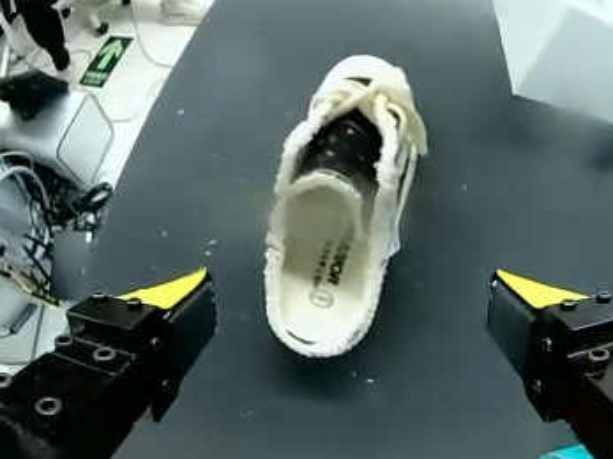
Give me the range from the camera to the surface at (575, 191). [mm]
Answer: Close to 325 mm.
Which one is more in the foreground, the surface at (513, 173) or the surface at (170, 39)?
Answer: The surface at (513, 173).
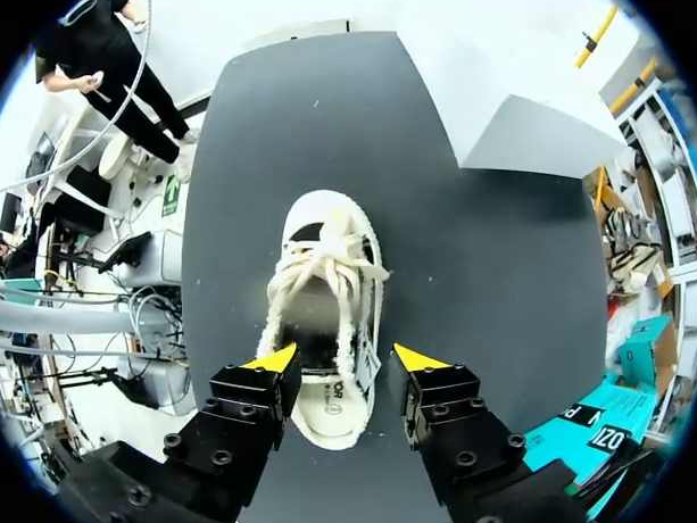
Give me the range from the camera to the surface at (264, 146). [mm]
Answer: Close to 293 mm.
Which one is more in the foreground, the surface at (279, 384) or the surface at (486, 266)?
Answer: The surface at (279, 384).
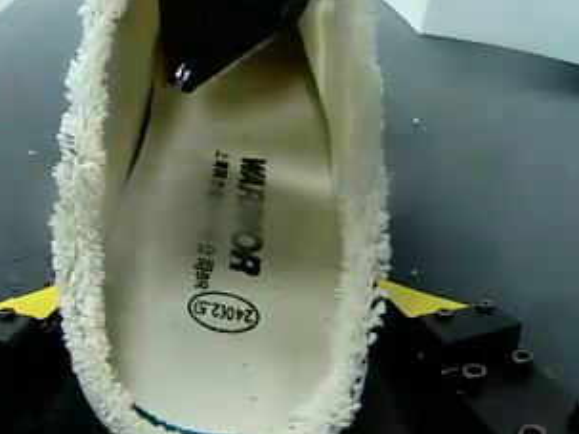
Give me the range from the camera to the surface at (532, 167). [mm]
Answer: Close to 209 mm.
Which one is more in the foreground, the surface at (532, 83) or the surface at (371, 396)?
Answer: The surface at (371, 396).
